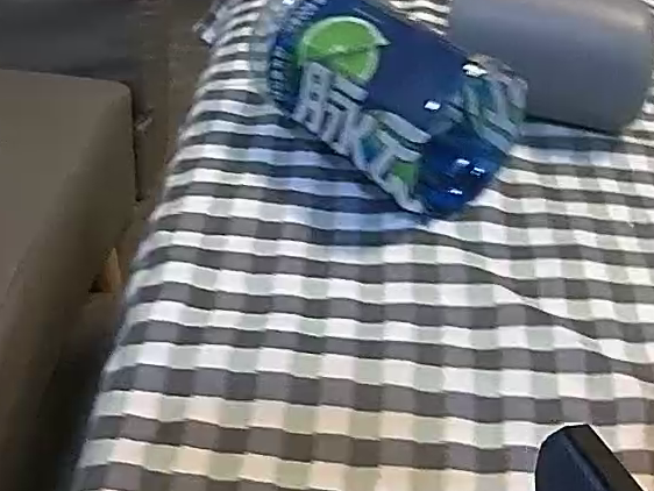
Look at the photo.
If you stood beside the camera facing the same way as the lens, which side is the grey cylinder seen at (551, 58) on, left or right?
Answer:
right
If the image were rotated a full 360 degrees, which side would the grey cylinder seen at (551, 58) be on, left or right?
Answer:
right
